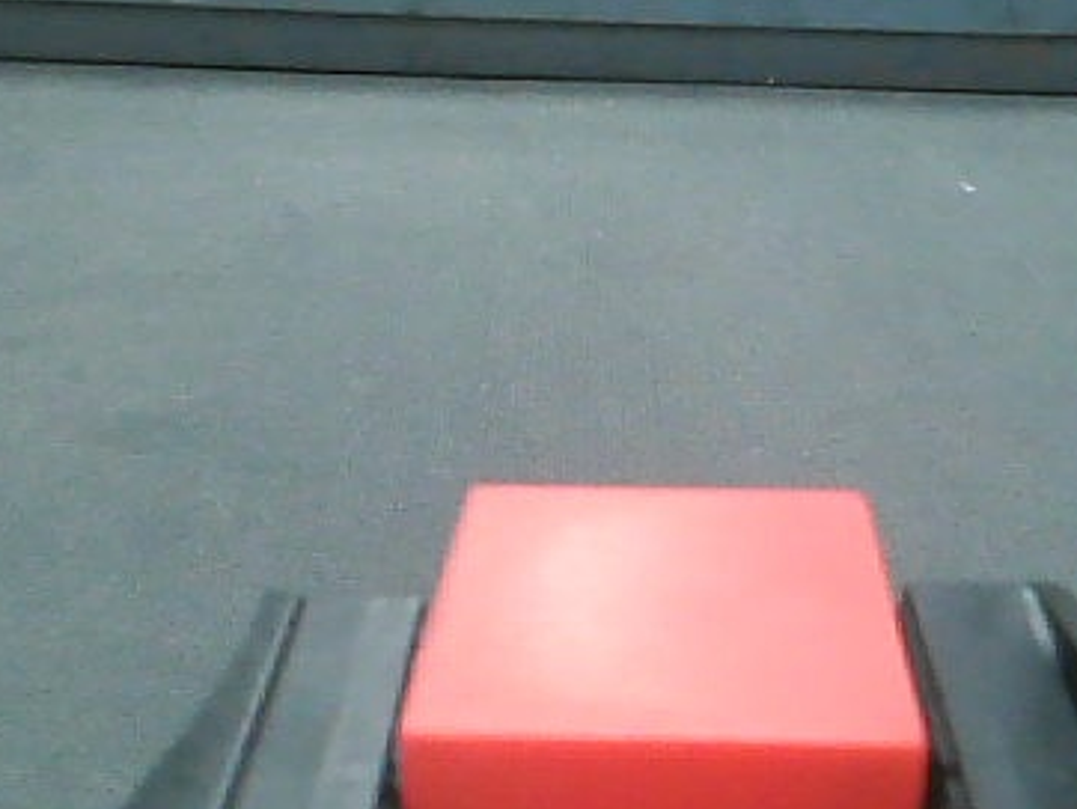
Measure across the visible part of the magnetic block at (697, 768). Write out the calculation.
Real size ≈ 3.1 cm
Edges: (403, 768), (926, 768)
Size in the image = 926 - 403 = 523 px
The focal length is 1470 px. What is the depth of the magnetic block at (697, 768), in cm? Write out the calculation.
Depth = focal length · real size / size in the image = 1470 · 3.1 / 523 = 8.7 cm
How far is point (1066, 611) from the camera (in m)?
0.102
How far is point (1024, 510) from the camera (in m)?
0.529
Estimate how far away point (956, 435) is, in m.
0.574
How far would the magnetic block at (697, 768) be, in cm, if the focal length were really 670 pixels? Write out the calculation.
Depth = focal length · real size / size in the image = 670 · 3.1 / 523 = 4.0 cm
